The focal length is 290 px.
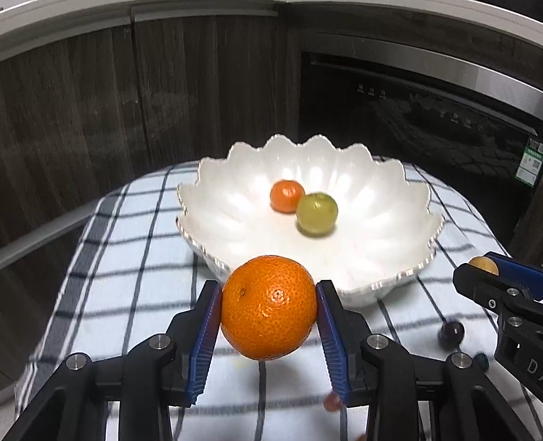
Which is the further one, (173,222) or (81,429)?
(173,222)

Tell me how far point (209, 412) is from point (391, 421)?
0.18 metres

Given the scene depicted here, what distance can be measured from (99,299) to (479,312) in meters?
0.40

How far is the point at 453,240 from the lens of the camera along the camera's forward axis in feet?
1.07

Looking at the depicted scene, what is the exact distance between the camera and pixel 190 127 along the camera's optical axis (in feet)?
1.85

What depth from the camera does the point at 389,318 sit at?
0.25m

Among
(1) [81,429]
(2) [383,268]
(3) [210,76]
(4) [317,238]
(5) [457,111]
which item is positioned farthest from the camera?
(3) [210,76]

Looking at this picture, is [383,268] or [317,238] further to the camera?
[317,238]

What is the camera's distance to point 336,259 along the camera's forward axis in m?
0.30

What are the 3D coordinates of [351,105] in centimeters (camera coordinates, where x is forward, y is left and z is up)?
(60.3, -18.3, 25.9)

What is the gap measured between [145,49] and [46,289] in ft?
1.68

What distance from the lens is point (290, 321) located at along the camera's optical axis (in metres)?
0.10

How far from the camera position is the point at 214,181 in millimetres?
354

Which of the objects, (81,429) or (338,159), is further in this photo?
(338,159)

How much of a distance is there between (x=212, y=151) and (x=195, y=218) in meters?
0.38

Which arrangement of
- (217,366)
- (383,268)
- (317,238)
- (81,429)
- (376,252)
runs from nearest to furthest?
(81,429), (217,366), (383,268), (376,252), (317,238)

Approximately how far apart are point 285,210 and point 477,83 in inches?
16.52

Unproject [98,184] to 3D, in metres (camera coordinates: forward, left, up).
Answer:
(0.472, 0.326, 0.067)

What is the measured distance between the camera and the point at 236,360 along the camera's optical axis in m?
0.22

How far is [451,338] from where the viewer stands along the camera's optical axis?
0.675 ft

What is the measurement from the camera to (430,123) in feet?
1.60

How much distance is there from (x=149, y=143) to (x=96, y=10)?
28.0 centimetres

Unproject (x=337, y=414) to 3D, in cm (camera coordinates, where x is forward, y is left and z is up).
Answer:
(17.8, -5.0, -14.6)
